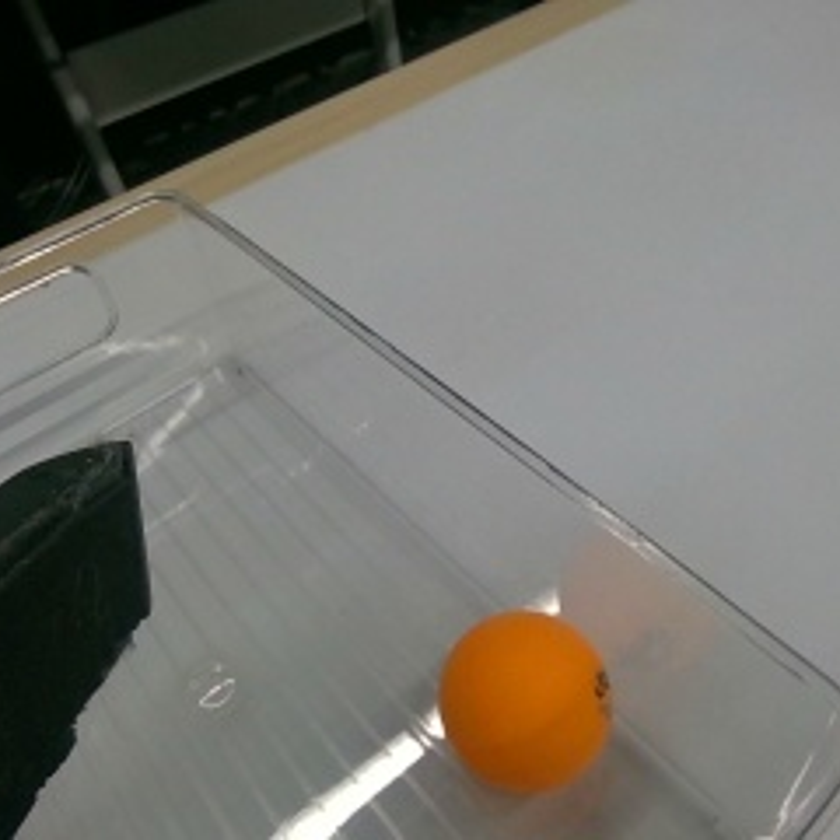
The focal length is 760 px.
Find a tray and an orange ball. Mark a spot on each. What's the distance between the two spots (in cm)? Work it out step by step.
Tray: at (358, 519), depth ≈ 25.0 cm
Orange ball: at (523, 694), depth ≈ 16.4 cm
Offset in the image plane ≈ 5.3 cm
Depth offset = 25.0 − 16.4 = 8.6 cm
Distance = √(offset in the image plane² + depth offset²) = √(5.3² + 8.6²) = 10.1 cm
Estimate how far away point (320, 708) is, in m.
0.207
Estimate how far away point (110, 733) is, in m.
0.208
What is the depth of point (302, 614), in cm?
22.7
